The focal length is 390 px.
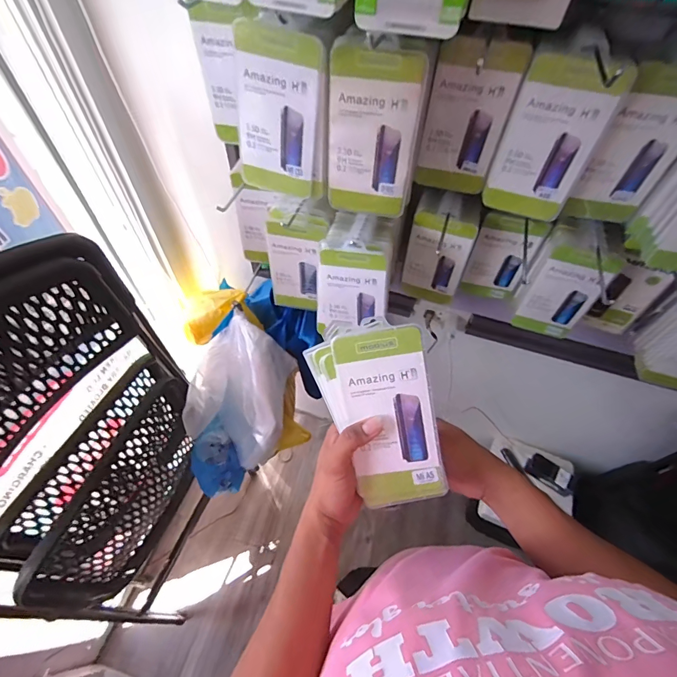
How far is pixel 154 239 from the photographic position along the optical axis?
866 mm

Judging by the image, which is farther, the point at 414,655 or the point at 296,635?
the point at 296,635

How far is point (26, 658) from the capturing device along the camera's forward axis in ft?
2.807

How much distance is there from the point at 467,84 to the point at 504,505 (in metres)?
0.455

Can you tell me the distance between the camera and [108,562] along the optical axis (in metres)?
0.822

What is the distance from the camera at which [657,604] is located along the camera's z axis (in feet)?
0.771

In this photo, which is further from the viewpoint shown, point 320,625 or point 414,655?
point 320,625

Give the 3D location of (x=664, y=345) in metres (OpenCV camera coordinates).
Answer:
(0.469, 0.011, 0.557)

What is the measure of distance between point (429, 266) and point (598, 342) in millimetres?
388

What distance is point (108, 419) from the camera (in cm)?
79.8

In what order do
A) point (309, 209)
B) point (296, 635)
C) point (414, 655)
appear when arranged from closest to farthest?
point (414, 655) < point (296, 635) < point (309, 209)

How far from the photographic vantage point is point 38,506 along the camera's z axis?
0.722m

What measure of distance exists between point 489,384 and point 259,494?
0.904m

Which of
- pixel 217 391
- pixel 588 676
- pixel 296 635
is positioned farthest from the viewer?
pixel 217 391

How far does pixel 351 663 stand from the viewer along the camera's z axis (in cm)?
23.6

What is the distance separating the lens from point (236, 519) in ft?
4.483

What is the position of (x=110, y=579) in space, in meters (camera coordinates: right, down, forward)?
(-0.513, 0.543, 0.872)

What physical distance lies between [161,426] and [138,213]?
467 mm

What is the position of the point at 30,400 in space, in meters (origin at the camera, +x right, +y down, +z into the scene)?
(-0.513, 0.104, 0.645)

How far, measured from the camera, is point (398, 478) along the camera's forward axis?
15.90 inches

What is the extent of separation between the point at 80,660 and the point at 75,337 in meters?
1.016

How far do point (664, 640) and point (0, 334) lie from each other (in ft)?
2.566

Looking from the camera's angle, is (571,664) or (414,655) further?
(414,655)
